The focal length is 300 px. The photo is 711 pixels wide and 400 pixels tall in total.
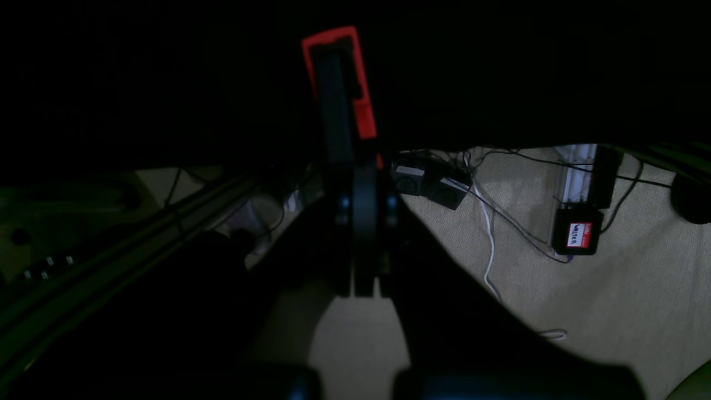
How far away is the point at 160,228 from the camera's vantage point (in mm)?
465

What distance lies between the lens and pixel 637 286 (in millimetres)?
966

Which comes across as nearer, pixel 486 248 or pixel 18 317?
pixel 18 317

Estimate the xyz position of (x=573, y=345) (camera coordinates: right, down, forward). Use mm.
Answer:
(772, 517, 1085)

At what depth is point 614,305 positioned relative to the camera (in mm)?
1006

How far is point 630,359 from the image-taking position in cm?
106.3

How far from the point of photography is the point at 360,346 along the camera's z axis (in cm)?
124.6

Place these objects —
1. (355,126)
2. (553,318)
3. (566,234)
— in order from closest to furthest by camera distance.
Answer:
(355,126) → (566,234) → (553,318)

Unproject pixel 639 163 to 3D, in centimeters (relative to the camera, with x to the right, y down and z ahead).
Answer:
(79.0, -11.1, 84.4)

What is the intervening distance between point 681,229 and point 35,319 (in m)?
1.414

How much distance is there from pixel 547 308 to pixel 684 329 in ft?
1.427

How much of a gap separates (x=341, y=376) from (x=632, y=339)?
1105 mm

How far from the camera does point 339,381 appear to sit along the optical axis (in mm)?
1329

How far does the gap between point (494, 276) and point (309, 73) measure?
3.492ft

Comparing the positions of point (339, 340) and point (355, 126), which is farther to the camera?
point (339, 340)

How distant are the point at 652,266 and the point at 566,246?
35.1cm

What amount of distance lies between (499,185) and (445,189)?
6.91 inches

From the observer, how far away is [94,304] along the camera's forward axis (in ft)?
1.162

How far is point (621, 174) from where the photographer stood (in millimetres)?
856

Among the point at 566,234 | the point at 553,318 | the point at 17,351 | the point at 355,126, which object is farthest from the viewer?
the point at 553,318

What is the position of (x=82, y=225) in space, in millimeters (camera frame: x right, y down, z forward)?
(-1066, 86, 1144)

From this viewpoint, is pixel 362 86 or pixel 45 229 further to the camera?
pixel 45 229

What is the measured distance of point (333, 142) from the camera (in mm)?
138
